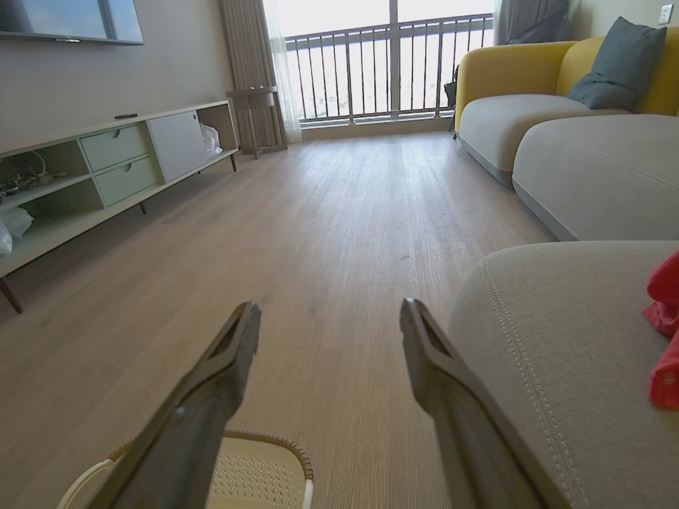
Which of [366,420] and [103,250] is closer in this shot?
[366,420]

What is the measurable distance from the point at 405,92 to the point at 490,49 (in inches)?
43.15

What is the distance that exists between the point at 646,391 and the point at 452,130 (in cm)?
331.4

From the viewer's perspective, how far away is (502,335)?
1.229 ft

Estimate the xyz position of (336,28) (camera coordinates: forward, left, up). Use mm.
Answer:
(3111, 30, 2037)

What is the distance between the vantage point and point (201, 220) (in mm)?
1742

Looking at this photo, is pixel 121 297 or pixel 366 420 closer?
pixel 366 420

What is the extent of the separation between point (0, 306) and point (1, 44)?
1059 millimetres

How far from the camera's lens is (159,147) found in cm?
174.5

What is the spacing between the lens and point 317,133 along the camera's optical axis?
136.91 inches

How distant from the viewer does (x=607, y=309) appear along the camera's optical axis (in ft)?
1.081

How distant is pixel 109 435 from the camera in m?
0.669

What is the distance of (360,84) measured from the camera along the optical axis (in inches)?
130.71

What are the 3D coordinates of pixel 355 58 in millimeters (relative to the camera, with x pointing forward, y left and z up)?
(3216, -146, 1817)

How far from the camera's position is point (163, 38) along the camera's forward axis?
2260mm

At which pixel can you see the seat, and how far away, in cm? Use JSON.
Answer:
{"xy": [554, 338], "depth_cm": 32.0}

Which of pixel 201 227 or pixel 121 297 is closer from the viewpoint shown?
pixel 121 297

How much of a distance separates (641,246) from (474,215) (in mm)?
1065

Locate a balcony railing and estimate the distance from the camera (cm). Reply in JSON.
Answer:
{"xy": [390, 64], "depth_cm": 320.7}
